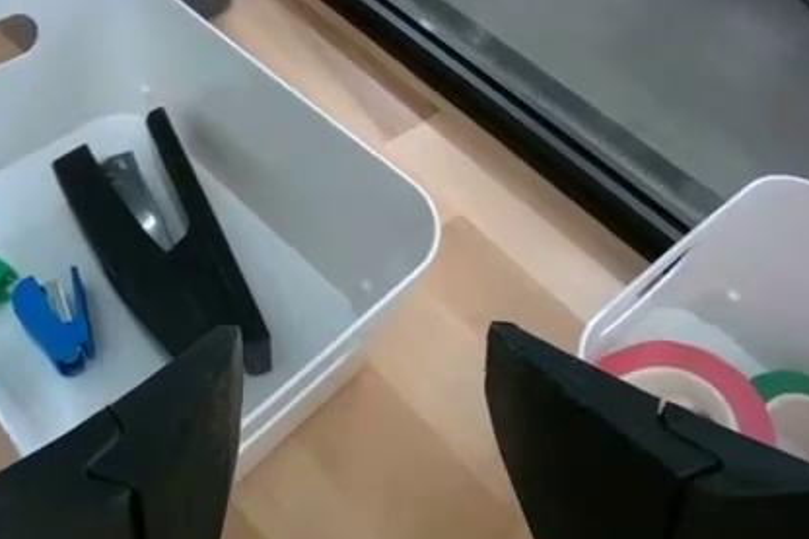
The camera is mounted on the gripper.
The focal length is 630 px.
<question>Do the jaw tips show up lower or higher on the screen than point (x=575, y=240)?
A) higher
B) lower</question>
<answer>B</answer>
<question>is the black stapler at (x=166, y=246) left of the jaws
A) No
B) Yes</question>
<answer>B</answer>
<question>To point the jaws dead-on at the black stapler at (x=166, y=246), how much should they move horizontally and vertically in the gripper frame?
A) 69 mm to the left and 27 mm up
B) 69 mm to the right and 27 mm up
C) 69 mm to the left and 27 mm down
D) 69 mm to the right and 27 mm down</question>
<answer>C</answer>
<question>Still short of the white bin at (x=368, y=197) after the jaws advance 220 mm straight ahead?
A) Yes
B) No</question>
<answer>B</answer>
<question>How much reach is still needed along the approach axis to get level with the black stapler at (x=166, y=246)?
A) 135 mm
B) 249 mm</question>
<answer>A</answer>
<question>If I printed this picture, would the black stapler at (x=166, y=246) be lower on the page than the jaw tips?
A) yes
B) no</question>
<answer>B</answer>
